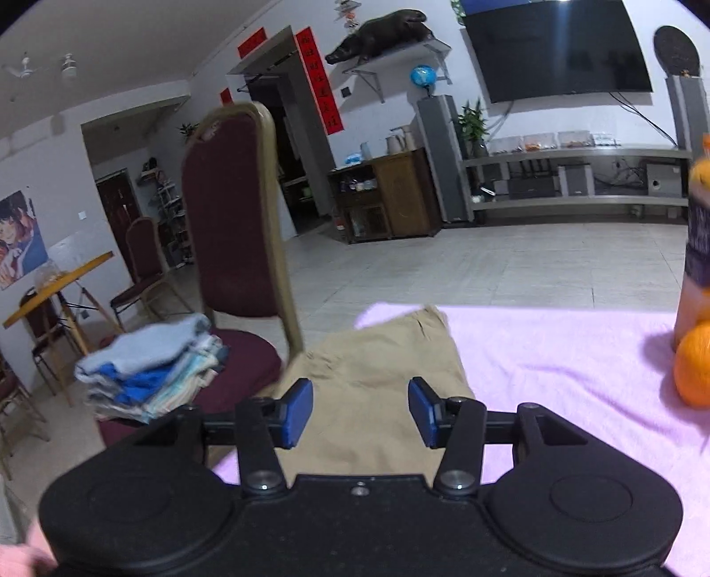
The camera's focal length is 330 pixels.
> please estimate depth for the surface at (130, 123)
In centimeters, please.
Somewhere near 342 cm.
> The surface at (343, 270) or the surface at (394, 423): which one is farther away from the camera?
The surface at (343, 270) is further away.
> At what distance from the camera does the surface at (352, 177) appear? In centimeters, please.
The surface at (352, 177) sits about 244 cm away.
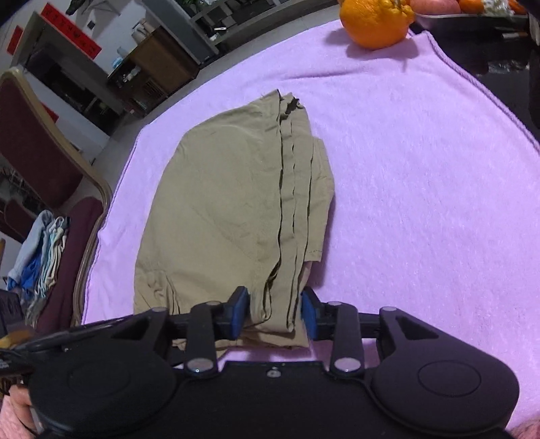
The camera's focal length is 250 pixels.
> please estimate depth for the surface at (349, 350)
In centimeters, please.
Somewhere near 7 cm.
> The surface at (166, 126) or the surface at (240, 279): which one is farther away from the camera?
The surface at (166, 126) is further away.
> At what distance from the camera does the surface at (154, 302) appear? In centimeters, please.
The surface at (154, 302) sits about 19 cm away.
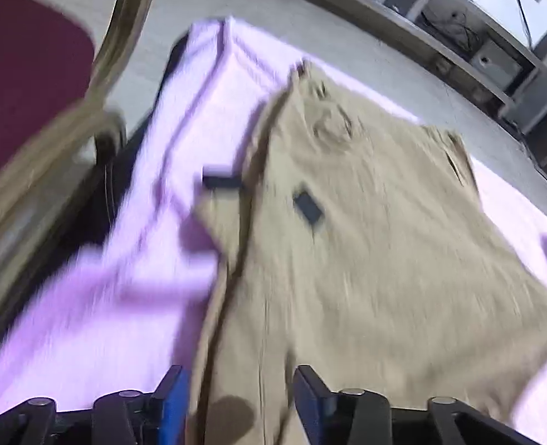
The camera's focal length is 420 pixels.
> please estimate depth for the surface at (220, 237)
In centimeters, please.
Somewhere near 23 cm.
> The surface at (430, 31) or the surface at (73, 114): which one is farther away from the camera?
The surface at (430, 31) is further away.
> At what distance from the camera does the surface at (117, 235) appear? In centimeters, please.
The surface at (117, 235) sits about 22 cm away.
